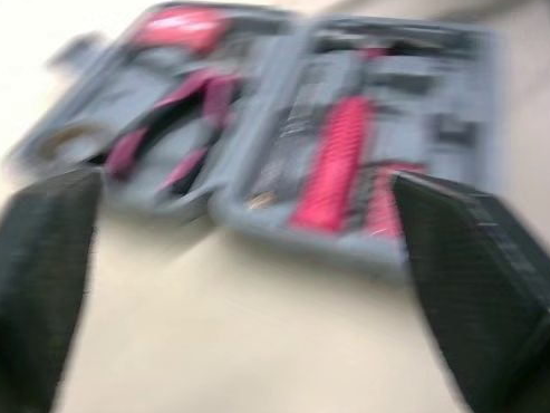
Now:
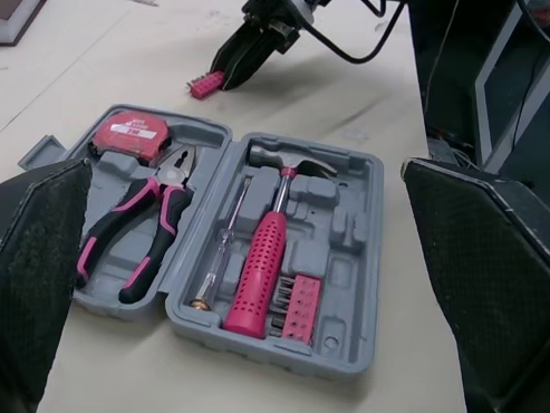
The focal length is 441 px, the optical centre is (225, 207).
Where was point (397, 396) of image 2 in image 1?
hidden
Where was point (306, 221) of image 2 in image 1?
[396, 105]
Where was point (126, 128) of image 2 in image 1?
[173, 24]
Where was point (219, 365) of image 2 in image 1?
[285, 275]
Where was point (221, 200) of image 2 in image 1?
[286, 89]
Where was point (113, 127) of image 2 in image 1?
[157, 24]
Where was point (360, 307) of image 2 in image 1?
hidden
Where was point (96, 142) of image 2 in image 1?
[137, 40]
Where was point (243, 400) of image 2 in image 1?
[317, 316]
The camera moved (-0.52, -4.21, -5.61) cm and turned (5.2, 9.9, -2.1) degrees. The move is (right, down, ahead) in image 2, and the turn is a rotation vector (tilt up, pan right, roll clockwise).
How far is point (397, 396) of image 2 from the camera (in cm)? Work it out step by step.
Same point in image 1: hidden, so can't triangulate
Depth by eye ≈ 23.3 cm
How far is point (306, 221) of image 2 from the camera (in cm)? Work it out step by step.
Same point in image 1: (396, 105)
Lens distortion: small
With the camera's turn undone = (396, 105) rotated by (-5.2, -9.9, 2.1) degrees = (314, 155)
Shift in y = 155 - 221 = -66 px
Pixels from centre = 155 - 207 = -52 px
Depth = (focal length × move down - pixels from centre × move ahead) / shift = (441 × (-4.21) - (-52) × (-5.61)) / (-66) = (-1856.61 - 291.72) / (-66) = -2148.33 / (-66) = 32.6 cm
